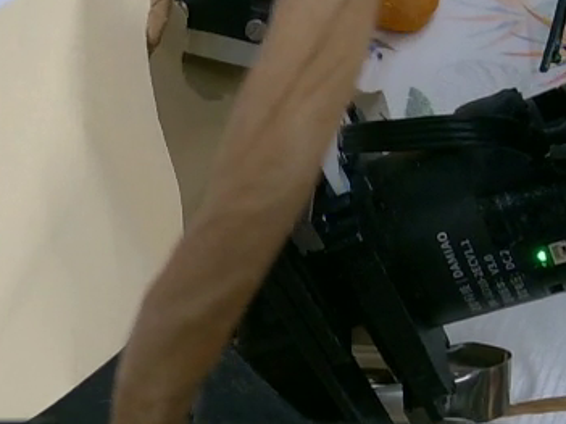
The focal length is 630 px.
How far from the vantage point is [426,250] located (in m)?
0.18

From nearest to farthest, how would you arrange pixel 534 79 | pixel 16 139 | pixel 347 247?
pixel 347 247 → pixel 16 139 → pixel 534 79

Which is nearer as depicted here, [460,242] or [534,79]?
[460,242]

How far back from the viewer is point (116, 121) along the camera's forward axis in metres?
0.18

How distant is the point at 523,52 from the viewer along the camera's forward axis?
391 mm

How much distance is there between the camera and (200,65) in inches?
6.84

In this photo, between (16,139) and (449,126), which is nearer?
(449,126)

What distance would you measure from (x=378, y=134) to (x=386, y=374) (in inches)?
2.81

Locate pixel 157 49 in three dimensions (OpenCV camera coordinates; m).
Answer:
(-0.034, -0.044, 0.169)

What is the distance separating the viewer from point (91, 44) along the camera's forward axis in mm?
192

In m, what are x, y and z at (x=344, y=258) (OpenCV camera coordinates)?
(0.016, 0.012, 0.167)

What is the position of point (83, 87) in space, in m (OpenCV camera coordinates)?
(-0.061, -0.038, 0.188)

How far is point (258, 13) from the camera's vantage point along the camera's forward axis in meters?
0.16

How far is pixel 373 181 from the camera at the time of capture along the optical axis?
7.10 inches

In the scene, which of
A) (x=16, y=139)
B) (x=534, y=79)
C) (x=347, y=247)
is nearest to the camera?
(x=347, y=247)

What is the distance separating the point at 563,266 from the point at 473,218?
26 millimetres

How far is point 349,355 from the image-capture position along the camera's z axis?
177 millimetres

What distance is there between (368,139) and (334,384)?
0.227 feet

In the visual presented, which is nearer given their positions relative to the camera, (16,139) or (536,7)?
(16,139)

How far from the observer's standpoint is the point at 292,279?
16.4 centimetres

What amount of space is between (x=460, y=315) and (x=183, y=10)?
4.51 inches

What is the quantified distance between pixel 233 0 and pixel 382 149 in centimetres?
5.7

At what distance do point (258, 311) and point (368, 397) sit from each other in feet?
0.14
